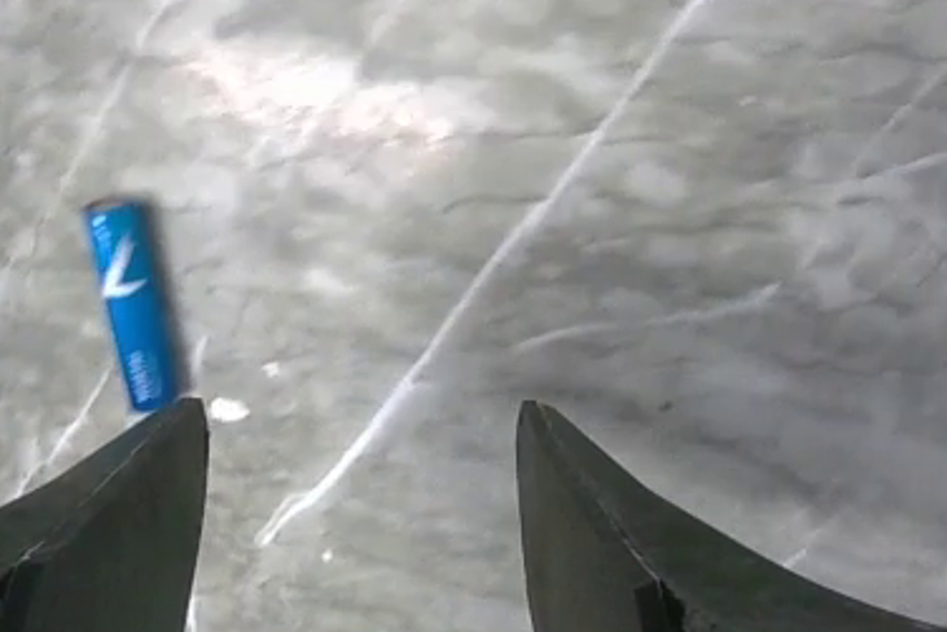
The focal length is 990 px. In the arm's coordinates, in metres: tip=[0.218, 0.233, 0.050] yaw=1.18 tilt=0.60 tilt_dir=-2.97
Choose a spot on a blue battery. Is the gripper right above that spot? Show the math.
Blue battery: at (117, 225)
Where the gripper would land: (440, 326)
Gap right in the picture ≈ -0.063 m
Gap up in the picture ≈ 0.015 m
Picture right, in the arm's axes = (cos(yaw), sin(yaw)) = (cos(1.18), sin(1.18)) = (0.381, 0.925)
Picture up, in the arm's axes = (-sin(yaw), cos(yaw)) = (-0.925, 0.381)
Move = gap right × picture right + gap up × picture up = -0.063 × (0.381, 0.925) + 0.015 × (-0.925, 0.381) = (-0.038, -0.053) m
Goal = tip + move = (0.218, 0.233) + (-0.038, -0.053) = (0.180, 0.180) m
Length of the move = √((-0.038)² + (-0.053)²) = 0.065 m
Lined up (within 0.02 m)? 0.065 ≥ 0.02, so no
